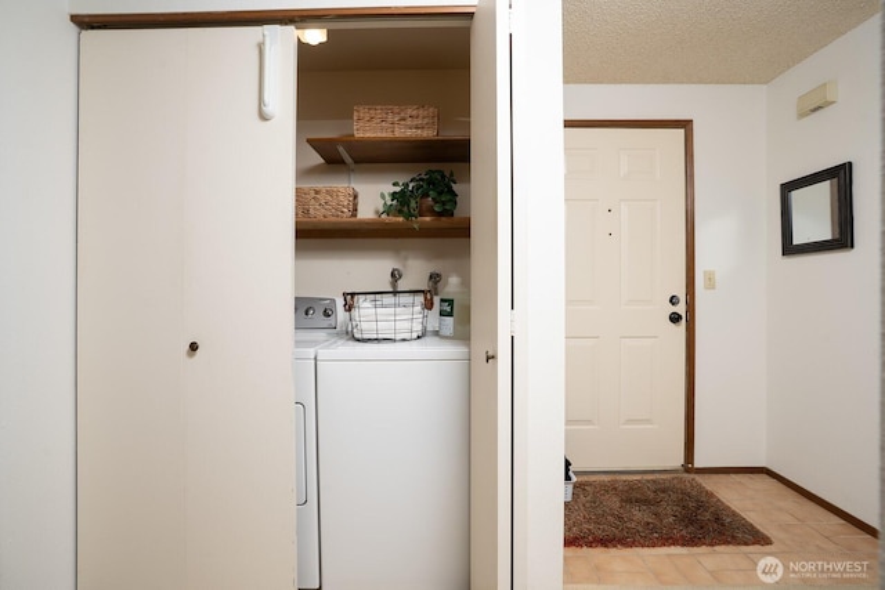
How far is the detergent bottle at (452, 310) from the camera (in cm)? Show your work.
Opposite edges: (454, 273), (454, 338)
True size ≈ 28.5 cm
Size in the image = 338 - 273 = 65 px
Focal length ≈ 390 px
Distance from the camera = focal length × true size / size in the image = 390 × 28.5 / 65 = 171.0 cm
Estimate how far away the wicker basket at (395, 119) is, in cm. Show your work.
Opposite edges: (353, 121), (438, 121)
True size ≈ 36.9 cm
Size in the image = 438 - 353 = 85 px
Distance from the camera = focal length × true size / size in the image = 390 × 36.9 / 85 = 169.3 cm
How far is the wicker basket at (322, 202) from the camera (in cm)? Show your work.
Opposite edges: (295, 202), (358, 202)
True size ≈ 27.9 cm
Size in the image = 358 - 295 = 63 px
Distance from the camera = focal length × true size / size in the image = 390 × 27.9 / 63 = 172.7 cm
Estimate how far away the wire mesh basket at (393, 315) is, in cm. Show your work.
Opposite edges: (343, 309), (433, 306)
True size ≈ 36.5 cm
Size in the image = √((433 - 343)² + (309 - 306)²) = 90 px
Distance from the camera = focal length × true size / size in the image = 390 × 36.5 / 90 = 158.2 cm
